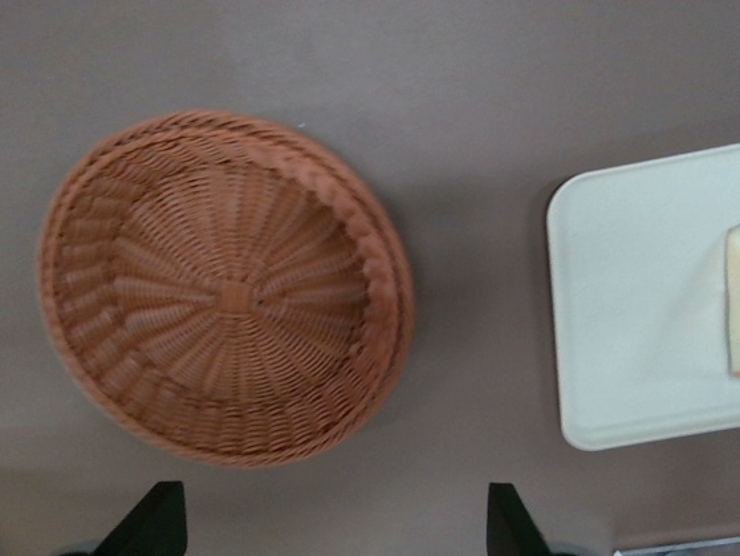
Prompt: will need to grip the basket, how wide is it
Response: ~28.4 cm

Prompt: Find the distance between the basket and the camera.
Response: ~43.7 cm

